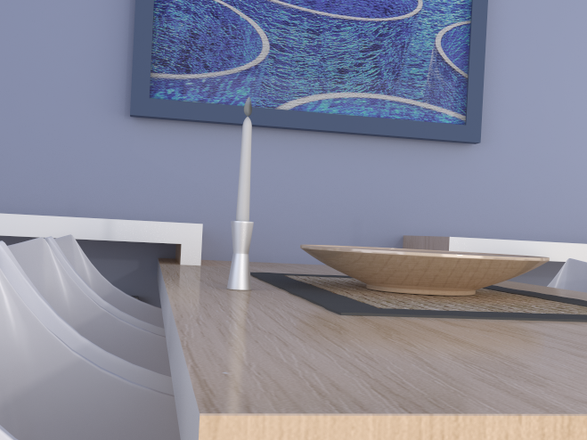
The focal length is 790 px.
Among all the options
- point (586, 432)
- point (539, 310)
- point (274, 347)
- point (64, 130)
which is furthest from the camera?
point (64, 130)

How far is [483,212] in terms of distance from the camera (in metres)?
2.96

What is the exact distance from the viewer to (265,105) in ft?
9.02

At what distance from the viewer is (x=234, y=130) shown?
280 cm

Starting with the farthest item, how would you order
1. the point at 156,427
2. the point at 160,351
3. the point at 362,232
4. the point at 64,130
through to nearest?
the point at 362,232 → the point at 64,130 → the point at 160,351 → the point at 156,427

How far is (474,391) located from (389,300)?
2.51ft

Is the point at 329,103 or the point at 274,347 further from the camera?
the point at 329,103

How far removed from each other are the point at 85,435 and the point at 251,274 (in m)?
0.92

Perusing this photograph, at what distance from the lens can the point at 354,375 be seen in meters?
0.59

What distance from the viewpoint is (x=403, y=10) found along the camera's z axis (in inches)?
112

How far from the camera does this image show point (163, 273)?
70.9 inches

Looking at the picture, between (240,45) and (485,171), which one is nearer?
(240,45)

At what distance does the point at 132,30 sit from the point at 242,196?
152 centimetres

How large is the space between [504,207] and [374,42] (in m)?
0.79

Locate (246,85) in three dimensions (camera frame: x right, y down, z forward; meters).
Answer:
(-0.16, -0.46, 2.74)

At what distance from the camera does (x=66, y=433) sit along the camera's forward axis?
3.31ft

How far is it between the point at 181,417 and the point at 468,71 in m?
2.45

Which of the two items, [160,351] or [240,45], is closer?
[160,351]

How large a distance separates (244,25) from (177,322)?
2021 mm

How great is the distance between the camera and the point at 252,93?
2741 millimetres

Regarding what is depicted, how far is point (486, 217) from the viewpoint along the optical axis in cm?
296

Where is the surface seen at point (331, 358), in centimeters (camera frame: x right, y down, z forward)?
(3, 12, 67)

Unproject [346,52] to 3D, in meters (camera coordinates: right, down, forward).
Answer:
(0.19, -0.59, 2.80)
